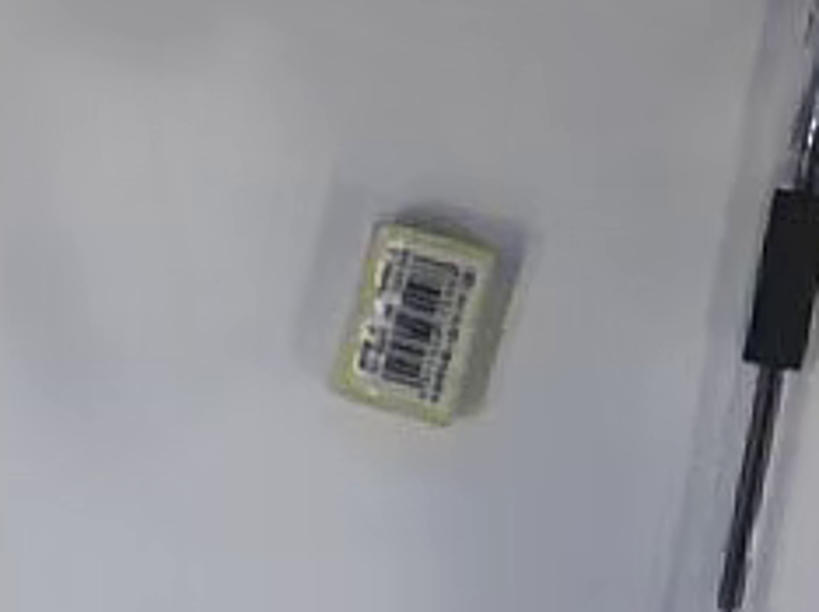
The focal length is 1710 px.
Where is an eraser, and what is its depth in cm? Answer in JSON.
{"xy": [428, 319], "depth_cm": 29.5}
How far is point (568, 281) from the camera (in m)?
0.303
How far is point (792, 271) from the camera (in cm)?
29.0
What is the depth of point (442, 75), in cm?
30.4
